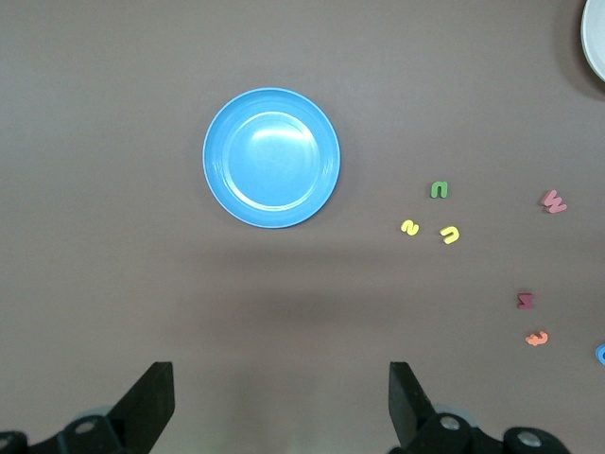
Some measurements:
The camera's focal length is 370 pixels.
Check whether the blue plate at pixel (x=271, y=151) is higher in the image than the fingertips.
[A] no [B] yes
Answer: B
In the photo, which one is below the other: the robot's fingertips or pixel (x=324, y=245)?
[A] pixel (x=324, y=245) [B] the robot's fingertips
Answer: B
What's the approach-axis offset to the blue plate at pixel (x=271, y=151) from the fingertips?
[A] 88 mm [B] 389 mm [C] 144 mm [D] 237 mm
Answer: B
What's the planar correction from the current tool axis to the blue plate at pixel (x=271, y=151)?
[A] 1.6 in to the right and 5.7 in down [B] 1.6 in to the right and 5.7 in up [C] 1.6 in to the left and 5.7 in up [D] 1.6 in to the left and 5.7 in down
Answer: C
